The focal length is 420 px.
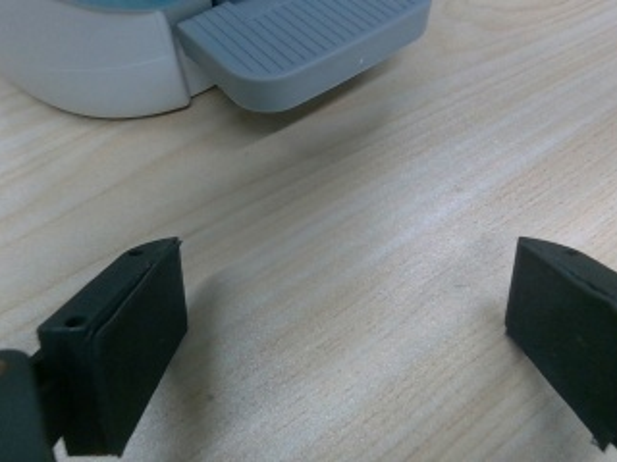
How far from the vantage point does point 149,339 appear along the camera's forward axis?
74mm

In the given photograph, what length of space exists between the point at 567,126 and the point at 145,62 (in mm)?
136

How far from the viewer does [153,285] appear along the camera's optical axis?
0.075 m

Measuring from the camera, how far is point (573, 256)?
0.256 feet

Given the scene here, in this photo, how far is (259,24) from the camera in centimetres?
11.6

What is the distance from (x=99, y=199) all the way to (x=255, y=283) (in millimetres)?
55

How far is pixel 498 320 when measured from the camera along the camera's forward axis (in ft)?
0.347

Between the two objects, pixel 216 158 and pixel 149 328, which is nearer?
pixel 149 328

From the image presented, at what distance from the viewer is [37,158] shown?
5.15 inches

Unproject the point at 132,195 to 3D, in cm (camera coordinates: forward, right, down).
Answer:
(12.4, -5.2, -1.1)

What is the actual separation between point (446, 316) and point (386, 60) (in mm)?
98

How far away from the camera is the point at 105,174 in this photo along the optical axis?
12.8 cm

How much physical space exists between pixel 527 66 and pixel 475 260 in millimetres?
86

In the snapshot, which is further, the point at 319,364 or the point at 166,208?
the point at 166,208

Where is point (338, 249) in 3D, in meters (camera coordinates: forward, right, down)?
(0.116, 0.008, 0.005)

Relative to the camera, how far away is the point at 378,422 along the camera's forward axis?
94mm

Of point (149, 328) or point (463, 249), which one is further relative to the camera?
point (463, 249)
